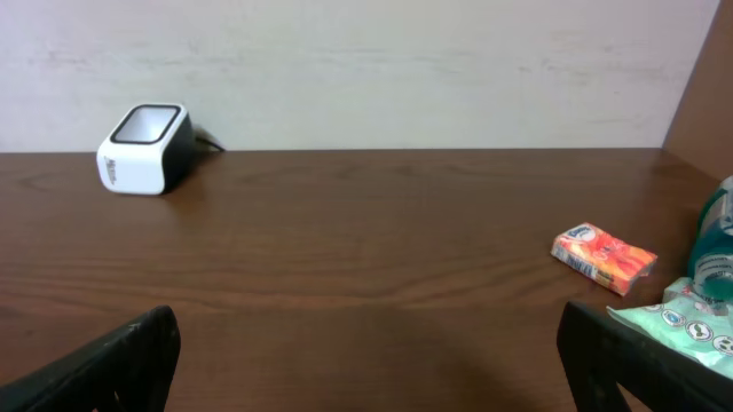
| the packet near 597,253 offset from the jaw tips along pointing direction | 23 centimeters. |
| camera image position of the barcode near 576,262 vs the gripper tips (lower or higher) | Higher. |
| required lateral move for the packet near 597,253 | Right. |
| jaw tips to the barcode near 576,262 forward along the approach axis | 23 centimeters. |
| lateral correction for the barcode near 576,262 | Right. |
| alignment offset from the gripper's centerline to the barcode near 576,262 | 21 centimeters to the right and 13 centimeters down. |
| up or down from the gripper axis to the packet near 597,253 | Down. |
